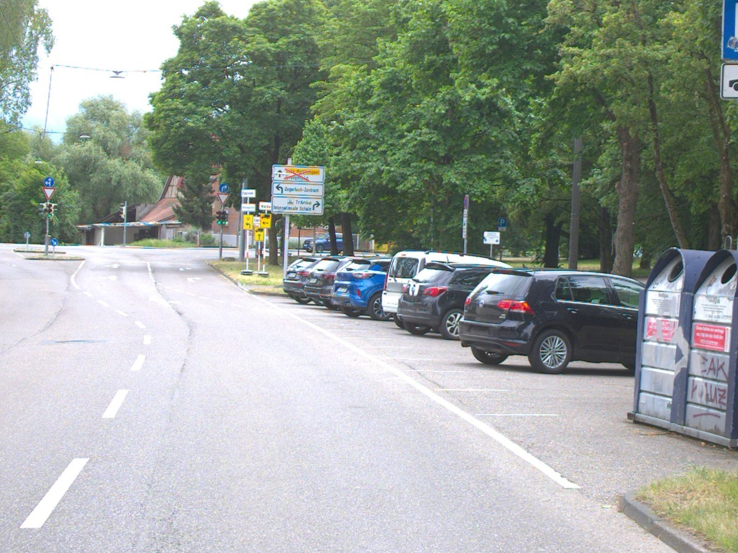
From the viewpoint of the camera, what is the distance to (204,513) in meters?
9.63

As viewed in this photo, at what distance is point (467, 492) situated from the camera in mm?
10645

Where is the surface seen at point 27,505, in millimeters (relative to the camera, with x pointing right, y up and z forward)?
(-2116, -1411, 9945)

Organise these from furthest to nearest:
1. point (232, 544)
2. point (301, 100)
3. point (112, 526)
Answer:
point (301, 100) > point (112, 526) > point (232, 544)

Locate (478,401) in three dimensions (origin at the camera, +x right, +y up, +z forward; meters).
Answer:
(1.17, -1.33, 17.22)

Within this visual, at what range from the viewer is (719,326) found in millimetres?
13923

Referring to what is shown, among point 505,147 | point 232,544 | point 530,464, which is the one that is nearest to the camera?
point 232,544

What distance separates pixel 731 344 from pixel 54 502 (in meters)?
6.20

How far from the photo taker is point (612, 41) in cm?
2876

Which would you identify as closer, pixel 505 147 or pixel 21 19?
pixel 21 19

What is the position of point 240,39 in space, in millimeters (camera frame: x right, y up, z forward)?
(-6366, 11662, 79667)

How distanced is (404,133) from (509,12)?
755 inches

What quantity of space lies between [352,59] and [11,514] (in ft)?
213

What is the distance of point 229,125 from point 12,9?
35064 millimetres

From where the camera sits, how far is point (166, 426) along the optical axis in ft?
47.7

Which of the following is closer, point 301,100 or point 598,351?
point 598,351

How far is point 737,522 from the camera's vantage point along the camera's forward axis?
8.46 metres

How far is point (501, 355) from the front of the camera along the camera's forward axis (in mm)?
23423

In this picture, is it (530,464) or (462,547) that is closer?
(462,547)

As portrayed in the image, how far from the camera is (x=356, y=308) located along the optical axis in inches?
1532

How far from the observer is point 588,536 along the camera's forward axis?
29.5 ft

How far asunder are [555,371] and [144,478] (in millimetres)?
11488

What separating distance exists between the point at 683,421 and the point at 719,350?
3.47 ft
